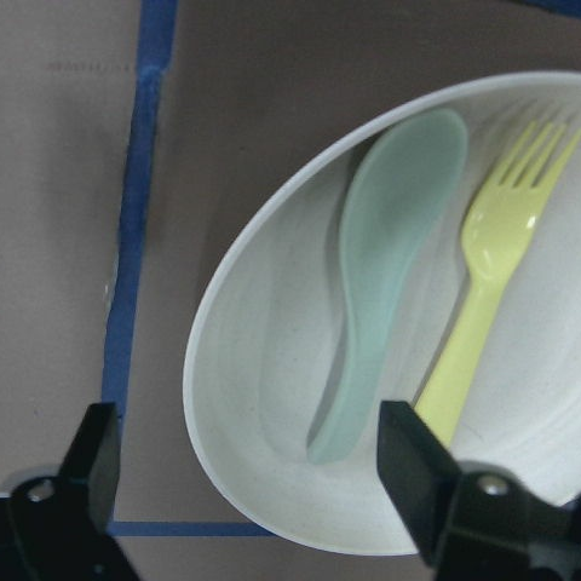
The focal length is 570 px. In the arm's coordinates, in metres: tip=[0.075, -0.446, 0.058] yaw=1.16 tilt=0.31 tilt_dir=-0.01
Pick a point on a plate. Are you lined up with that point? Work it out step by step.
Plate: at (266, 333)
Where the gripper would land: (222, 320)
Gap right in the picture ≈ 0.017 m
Gap up in the picture ≈ -0.008 m
Picture right, in the arm's axes = (cos(yaw), sin(yaw)) = (cos(1.16), sin(1.16)) = (0.399, 0.917)
Picture up, in the arm's axes = (-sin(yaw), cos(yaw)) = (-0.917, 0.399)
Move = gap right × picture right + gap up × picture up = 0.017 × (0.399, 0.917) + (-0.008) × (-0.917, 0.399) = (0.014, 0.012) m
New position = tip + move = (0.075, -0.446) + (0.014, 0.012) = (0.089, -0.434) m
Distance to move = √(0.014² + 0.012²) = 0.018 m
Lined up (within 0.02 m)? 0.018 < 0.02, so yes
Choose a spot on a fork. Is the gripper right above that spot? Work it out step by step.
Fork: at (506, 208)
Where the gripper would land: (222, 320)
Gap right in the picture ≈ 0.095 m
Gap up in the picture ≈ 0.042 m
Picture right, in the arm's axes = (cos(yaw), sin(yaw)) = (cos(1.16), sin(1.16)) = (0.399, 0.917)
Picture up, in the arm's axes = (-sin(yaw), cos(yaw)) = (-0.917, 0.399)
Move = gap right × picture right + gap up × picture up = 0.095 × (0.399, 0.917) + 0.042 × (-0.917, 0.399) = (-0.001, 0.104) m
New position = tip + move = (0.075, -0.446) + (-0.001, 0.104) = (0.074, -0.342) m
Distance to move = √((-0.001)² + 0.104²) = 0.104 m
Lined up (within 0.02 m)? 0.104 ≥ 0.02, so no
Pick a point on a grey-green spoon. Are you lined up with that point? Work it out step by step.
Grey-green spoon: at (404, 182)
Where the gripper would land: (222, 320)
Gap right in the picture ≈ 0.062 m
Gap up in the picture ≈ 0.050 m
Picture right, in the arm's axes = (cos(yaw), sin(yaw)) = (cos(1.16), sin(1.16)) = (0.399, 0.917)
Picture up, in the arm's axes = (-sin(yaw), cos(yaw)) = (-0.917, 0.399)
Move = gap right × picture right + gap up × picture up = 0.062 × (0.399, 0.917) + 0.050 × (-0.917, 0.399) = (-0.021, 0.077) m
New position = tip + move = (0.075, -0.446) + (-0.021, 0.077) = (0.054, -0.369) m
Distance to move = √((-0.021)² + 0.077²) = 0.080 m
Lined up (within 0.02 m)? 0.080 ≥ 0.02, so no
